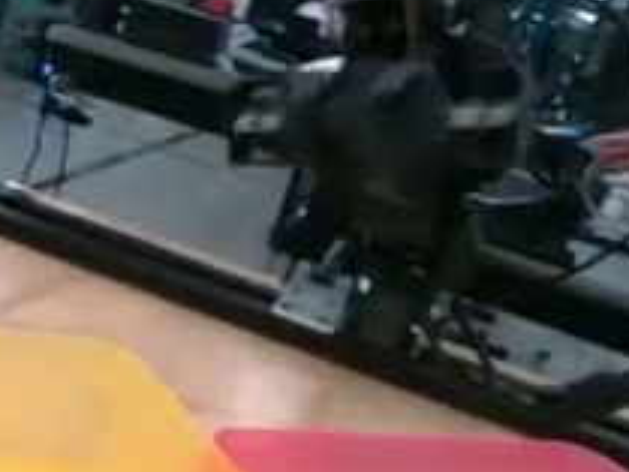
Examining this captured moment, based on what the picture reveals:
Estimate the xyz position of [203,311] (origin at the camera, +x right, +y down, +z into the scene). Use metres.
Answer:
(-0.089, 0.059, 0.779)

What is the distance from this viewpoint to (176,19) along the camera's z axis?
3.804 ft

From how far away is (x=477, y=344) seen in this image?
790 millimetres

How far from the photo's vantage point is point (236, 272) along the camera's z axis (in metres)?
0.858

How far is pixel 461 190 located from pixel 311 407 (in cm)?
19.7

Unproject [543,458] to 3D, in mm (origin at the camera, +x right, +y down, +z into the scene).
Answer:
(116, 117, 537)

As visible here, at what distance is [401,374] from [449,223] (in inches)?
4.64

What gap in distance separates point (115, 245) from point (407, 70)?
33.1 centimetres

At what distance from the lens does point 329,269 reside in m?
0.914

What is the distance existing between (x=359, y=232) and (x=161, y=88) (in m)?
0.449

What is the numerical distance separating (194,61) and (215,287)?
41.8 cm

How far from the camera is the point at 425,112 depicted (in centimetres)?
59.1

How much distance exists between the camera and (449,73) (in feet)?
2.031

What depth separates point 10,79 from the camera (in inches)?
175.18

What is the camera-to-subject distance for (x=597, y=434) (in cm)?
76.9

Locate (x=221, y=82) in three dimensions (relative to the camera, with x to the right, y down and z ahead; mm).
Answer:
(-108, -171, 1128)

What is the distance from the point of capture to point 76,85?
1.165m
